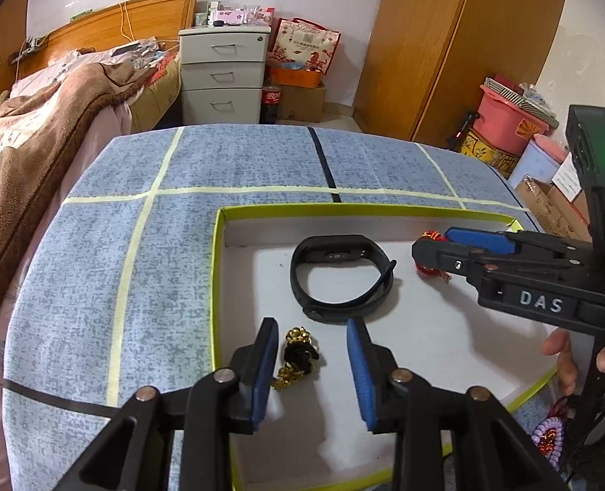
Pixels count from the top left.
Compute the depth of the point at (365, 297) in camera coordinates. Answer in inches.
5.6 in
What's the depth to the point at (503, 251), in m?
0.150 m
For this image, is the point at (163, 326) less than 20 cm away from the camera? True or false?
True
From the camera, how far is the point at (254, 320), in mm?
140 mm
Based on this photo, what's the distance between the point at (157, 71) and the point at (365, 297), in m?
1.226 m
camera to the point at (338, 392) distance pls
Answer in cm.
12.0 cm
